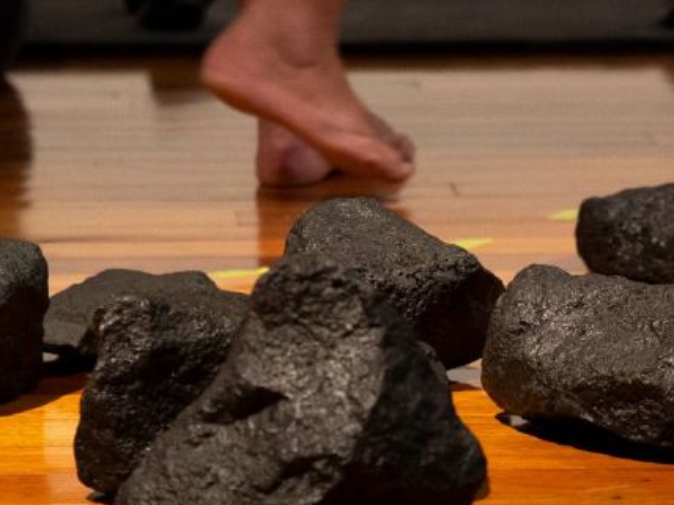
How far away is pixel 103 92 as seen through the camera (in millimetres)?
2857

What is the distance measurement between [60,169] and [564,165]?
1.85 ft

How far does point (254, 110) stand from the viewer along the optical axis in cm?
219

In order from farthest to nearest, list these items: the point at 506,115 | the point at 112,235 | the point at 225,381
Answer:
the point at 506,115 > the point at 112,235 > the point at 225,381

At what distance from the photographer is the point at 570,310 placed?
1462 millimetres

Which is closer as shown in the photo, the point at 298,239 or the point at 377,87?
the point at 298,239

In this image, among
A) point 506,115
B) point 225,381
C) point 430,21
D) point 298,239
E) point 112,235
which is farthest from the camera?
point 430,21

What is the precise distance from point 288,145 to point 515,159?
287mm

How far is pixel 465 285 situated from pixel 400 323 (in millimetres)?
380

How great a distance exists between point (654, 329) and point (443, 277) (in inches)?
8.4

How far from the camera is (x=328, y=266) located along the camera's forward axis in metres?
1.21

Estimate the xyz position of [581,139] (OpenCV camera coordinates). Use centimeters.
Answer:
(29, -13, 251)

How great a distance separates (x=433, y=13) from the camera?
11.1 feet

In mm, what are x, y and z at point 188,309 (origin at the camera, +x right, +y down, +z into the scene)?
(-98, 37, 1386)

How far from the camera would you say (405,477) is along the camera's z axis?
3.86 ft

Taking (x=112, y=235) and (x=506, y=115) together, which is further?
(x=506, y=115)

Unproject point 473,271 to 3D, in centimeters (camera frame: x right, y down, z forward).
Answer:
(10, 1, 160)

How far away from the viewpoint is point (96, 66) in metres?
3.06

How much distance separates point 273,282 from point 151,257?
744 millimetres

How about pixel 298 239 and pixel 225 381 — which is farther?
pixel 298 239

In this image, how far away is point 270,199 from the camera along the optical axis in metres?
2.22

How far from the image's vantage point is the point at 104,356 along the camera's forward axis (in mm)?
1337

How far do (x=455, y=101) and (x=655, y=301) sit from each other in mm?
1366
